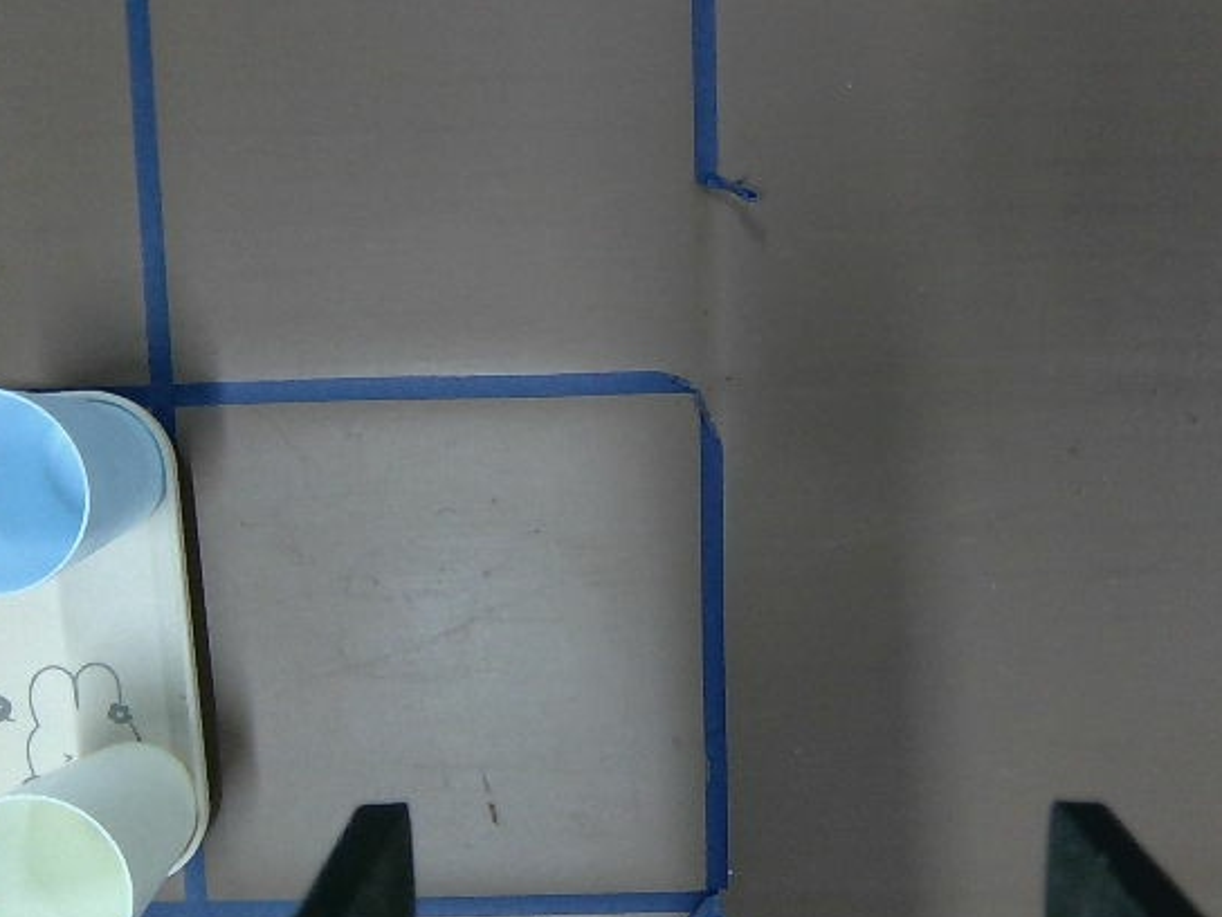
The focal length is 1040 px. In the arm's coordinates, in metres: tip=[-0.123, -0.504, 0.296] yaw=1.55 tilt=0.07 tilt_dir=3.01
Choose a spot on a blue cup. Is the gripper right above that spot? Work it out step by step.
Blue cup: at (41, 477)
Spot straight below the gripper: (688, 545)
Offset right in the picture ≈ -0.282 m
Offset up in the picture ≈ 0.038 m
Picture right, in the arm's axes = (cos(yaw), sin(yaw)) = (cos(1.55), sin(1.55)) = (0.021, 1.000)
Picture up, in the arm's axes = (-sin(yaw), cos(yaw)) = (-1.000, 0.021)
Move = offset right × picture right + offset up × picture up = -0.282 × (0.021, 1.000) + 0.038 × (-1.000, 0.021) = (-0.044, -0.281) m
Target = tip + move = (-0.123, -0.504) + (-0.044, -0.281) = (-0.167, -0.785) m
Distance to move = √((-0.044)² + (-0.281)²) = 0.284 m
Lined up (within 0.02 m)? 0.284 ≥ 0.02, so no
